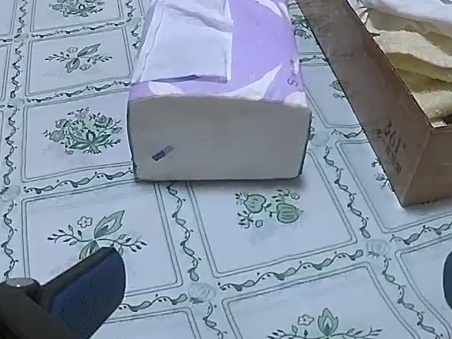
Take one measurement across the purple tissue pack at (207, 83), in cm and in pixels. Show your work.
True size ~ 9.1 cm
Endpoints: (132, 84), (303, 82)
Size in pixels = sqrt((303 - 132)**2 + (84 - 82)**2) = 171 px
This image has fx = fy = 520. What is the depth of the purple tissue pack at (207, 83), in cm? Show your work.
Depth = focal length * true size / size in pixels = 520 * 9.1 / 171 = 27.7 cm
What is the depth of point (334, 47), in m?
0.387
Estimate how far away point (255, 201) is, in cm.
29.8
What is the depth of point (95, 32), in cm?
40.6
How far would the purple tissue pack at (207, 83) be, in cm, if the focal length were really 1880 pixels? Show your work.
Depth = focal length * true size / size in pixels = 1880 * 9.1 / 171 = 100.0 cm
